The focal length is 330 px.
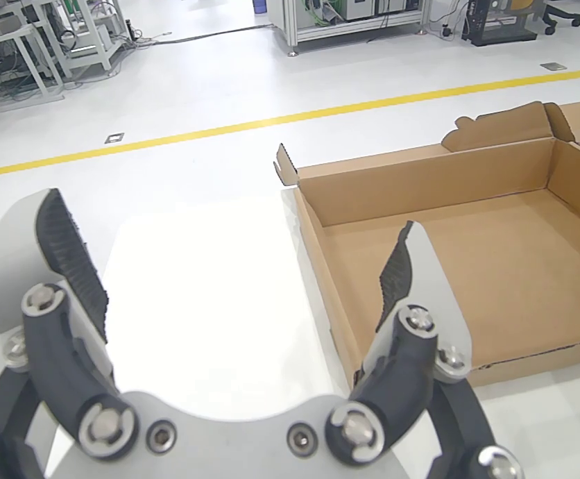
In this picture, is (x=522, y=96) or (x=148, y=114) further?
(x=148, y=114)

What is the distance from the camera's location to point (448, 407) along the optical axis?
0.280 feet

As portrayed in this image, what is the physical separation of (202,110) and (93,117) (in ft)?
3.075

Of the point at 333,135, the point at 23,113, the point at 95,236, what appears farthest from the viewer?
the point at 23,113

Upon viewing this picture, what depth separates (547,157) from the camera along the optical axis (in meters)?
0.425

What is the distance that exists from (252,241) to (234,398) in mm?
182

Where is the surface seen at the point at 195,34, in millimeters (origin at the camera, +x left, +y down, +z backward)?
(1080, -2407, -3538)

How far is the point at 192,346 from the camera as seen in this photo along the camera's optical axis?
1.066ft

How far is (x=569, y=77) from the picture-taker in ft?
7.018

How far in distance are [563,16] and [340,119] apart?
7.984 ft

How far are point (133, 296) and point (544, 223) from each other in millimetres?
470

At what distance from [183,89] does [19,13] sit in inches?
75.99

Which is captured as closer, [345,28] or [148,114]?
[148,114]

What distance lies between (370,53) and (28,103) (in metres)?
3.092

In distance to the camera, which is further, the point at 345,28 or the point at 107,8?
the point at 107,8

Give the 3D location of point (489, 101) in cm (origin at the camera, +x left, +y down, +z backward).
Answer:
(-113.5, -78.5, -198.6)

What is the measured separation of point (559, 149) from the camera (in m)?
0.415

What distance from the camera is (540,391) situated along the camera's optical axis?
289mm

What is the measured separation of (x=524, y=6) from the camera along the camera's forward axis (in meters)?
2.519

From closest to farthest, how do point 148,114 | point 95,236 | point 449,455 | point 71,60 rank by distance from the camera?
point 449,455 < point 95,236 < point 148,114 < point 71,60

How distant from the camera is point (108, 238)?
1.399 m

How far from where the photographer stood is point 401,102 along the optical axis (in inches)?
79.76

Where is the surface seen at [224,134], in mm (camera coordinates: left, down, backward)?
(391, -638, -1944)
